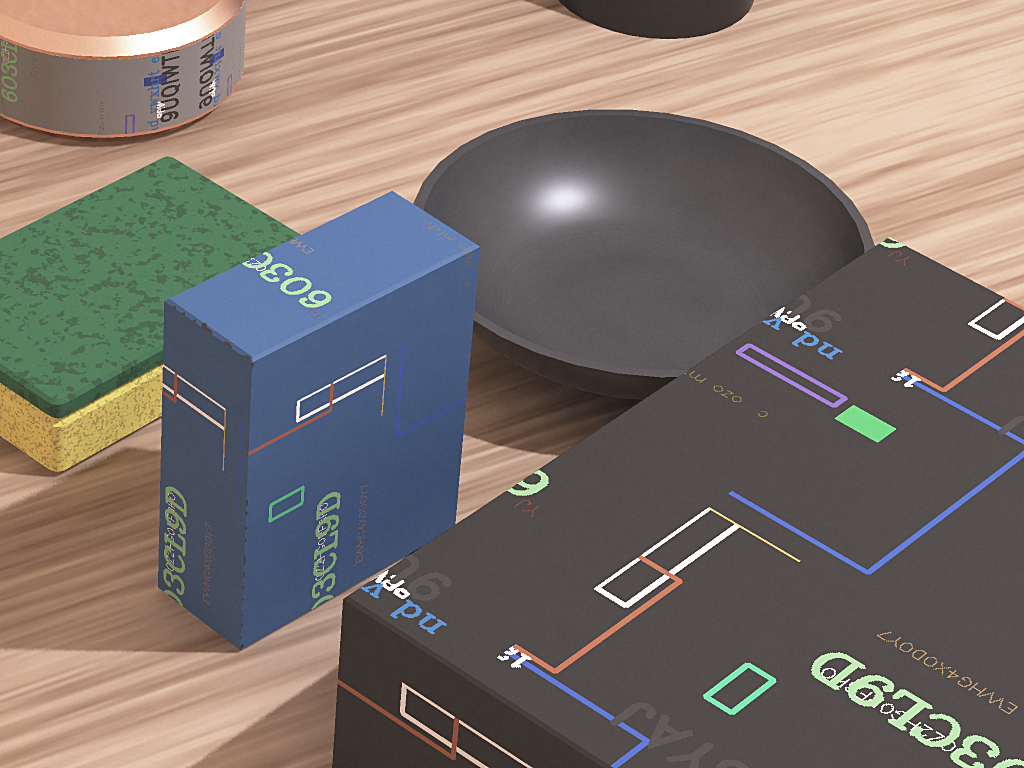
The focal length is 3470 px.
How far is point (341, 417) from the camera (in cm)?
80.5
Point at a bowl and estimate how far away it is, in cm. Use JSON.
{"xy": [635, 240], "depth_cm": 96.4}
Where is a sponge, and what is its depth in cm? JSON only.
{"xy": [109, 303], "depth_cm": 88.8}
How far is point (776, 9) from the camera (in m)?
1.079
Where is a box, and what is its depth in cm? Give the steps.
Position in the image: (313, 415)
Edge pixels: (314, 607), (323, 224)
Size in pixels = √((323 − 314)² + (607 − 224)²) = 383 px
Real size ≈ 9.4 cm
Depth = focal length × real size / size in pixels = 3470 × 9.4 / 383 = 85.2 cm
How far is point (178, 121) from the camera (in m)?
0.991
